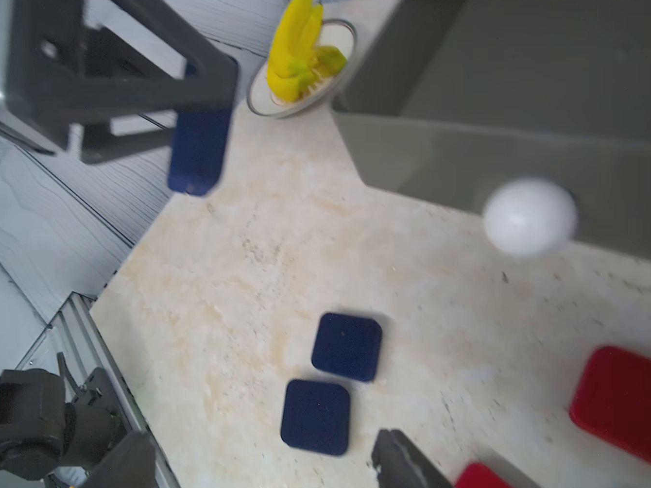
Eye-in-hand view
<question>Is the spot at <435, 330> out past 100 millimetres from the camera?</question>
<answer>yep</answer>
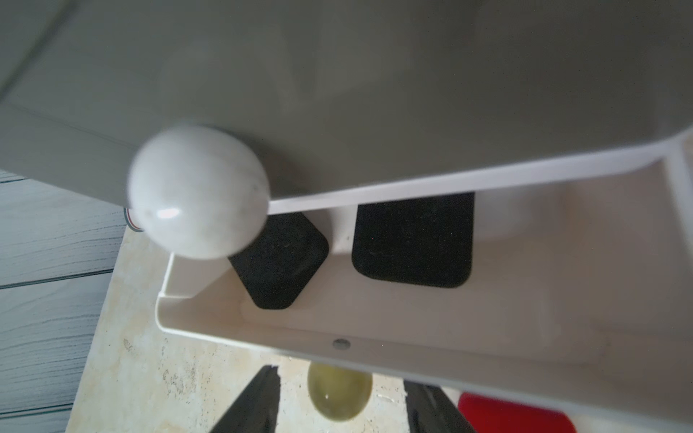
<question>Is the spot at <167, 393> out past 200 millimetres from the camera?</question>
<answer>yep</answer>
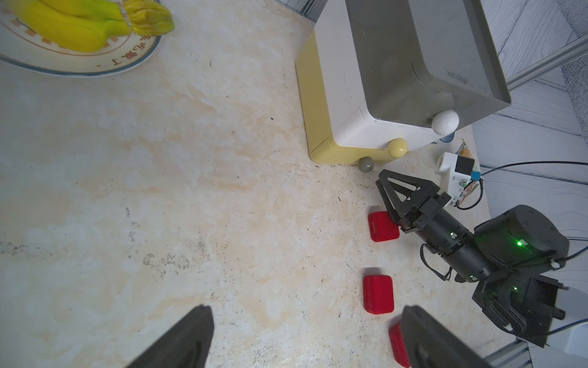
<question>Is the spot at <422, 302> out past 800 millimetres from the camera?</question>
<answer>nope</answer>
